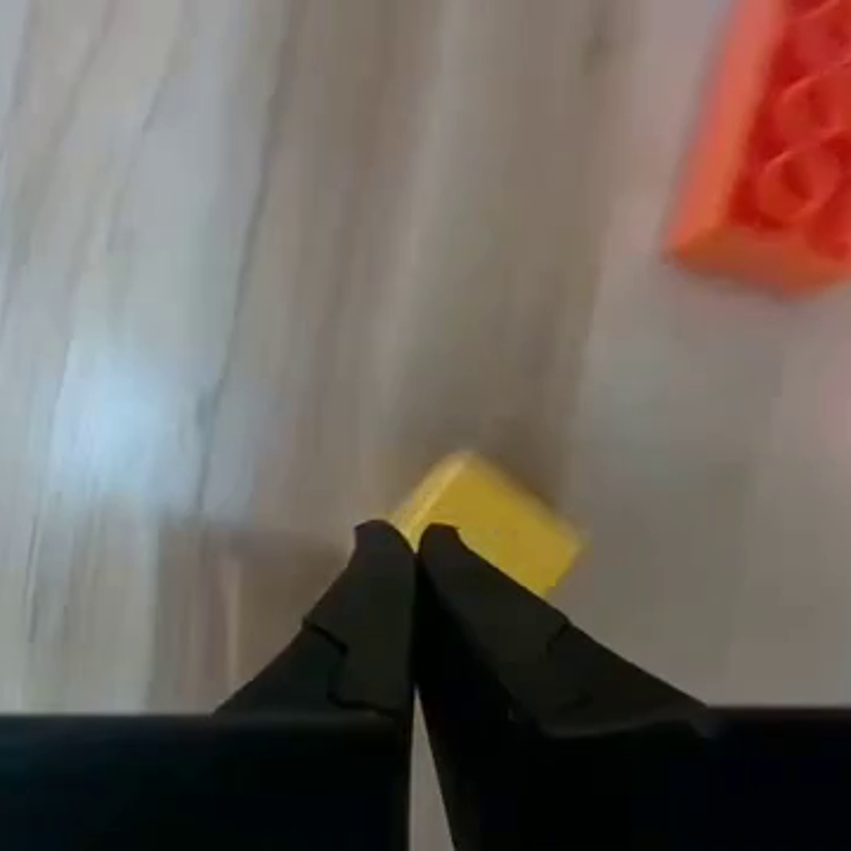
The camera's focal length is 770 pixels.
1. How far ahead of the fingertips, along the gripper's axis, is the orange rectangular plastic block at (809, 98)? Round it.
Measured along the approach axis, the fingertips are short of the orange rectangular plastic block at (809, 98) by 7 cm.
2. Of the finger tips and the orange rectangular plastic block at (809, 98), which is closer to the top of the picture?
The orange rectangular plastic block at (809, 98) is closer to the top edge than the finger tips.
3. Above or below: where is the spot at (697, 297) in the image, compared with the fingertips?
In the image, the spot at (697, 297) is above the fingertips.
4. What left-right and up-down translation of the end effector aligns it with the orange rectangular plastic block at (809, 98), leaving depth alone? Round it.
Lining the jaws up with the orange rectangular plastic block at (809, 98) requires a translation of 9 cm right and 7 cm up.
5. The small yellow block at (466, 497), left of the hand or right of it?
To bring the tool in line with the small yellow block at (466, 497), nudge it right.
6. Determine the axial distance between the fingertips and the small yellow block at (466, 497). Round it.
The remaining forward travel before the fingers are even with the small yellow block at (466, 497) is 3 cm.
